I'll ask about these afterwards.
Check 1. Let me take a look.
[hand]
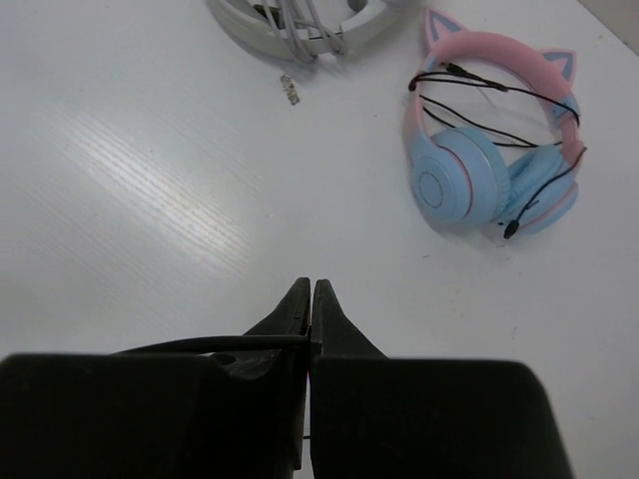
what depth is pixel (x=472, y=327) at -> 14.9 inches
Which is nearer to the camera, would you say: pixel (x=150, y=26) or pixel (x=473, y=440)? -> pixel (x=473, y=440)
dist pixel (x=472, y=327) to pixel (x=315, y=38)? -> 11.9 inches
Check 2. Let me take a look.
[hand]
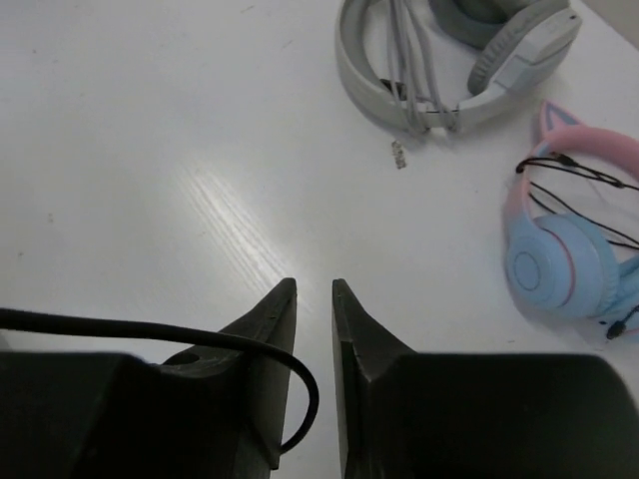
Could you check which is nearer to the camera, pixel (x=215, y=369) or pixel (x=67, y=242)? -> pixel (x=215, y=369)
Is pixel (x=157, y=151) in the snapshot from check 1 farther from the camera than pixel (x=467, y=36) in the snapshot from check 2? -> nope
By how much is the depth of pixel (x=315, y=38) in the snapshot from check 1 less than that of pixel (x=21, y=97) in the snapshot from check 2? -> 2.2 inches
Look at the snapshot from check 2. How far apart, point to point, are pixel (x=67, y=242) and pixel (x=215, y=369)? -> 14.3 inches
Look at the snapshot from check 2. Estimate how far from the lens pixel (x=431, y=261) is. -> 14.4 inches
